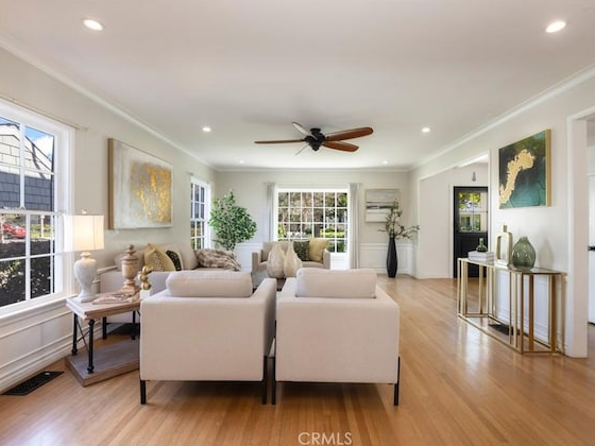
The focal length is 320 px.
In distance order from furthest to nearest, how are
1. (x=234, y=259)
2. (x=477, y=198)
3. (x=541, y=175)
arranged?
(x=477, y=198)
(x=234, y=259)
(x=541, y=175)

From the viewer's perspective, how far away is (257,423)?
1961 millimetres

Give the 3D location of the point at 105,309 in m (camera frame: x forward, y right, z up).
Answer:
(2.51, -1.44, -0.65)

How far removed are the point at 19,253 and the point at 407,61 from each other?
3.42 m

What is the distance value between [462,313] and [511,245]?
1.09 m

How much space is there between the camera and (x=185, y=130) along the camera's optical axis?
180 inches

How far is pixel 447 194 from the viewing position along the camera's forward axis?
7.08 m

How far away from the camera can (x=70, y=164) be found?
3109mm

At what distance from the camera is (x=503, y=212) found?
152 inches

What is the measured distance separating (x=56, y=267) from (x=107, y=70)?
180cm

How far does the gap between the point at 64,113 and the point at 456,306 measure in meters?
5.22

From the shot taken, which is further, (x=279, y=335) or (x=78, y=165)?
(x=78, y=165)

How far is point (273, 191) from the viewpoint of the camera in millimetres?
7645

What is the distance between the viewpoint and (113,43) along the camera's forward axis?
7.68 feet

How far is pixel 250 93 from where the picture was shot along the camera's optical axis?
320 centimetres

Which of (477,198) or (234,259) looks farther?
(477,198)

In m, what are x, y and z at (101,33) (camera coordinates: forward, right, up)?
(2.23, -1.32, 1.28)

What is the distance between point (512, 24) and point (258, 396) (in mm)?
2964

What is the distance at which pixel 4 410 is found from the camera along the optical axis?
7.02 feet

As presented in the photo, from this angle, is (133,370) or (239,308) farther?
(133,370)

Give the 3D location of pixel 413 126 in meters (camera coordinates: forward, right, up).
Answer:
(4.23, 1.54, 1.27)

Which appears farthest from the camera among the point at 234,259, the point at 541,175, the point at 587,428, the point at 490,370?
the point at 234,259

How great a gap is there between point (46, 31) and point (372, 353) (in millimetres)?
3047
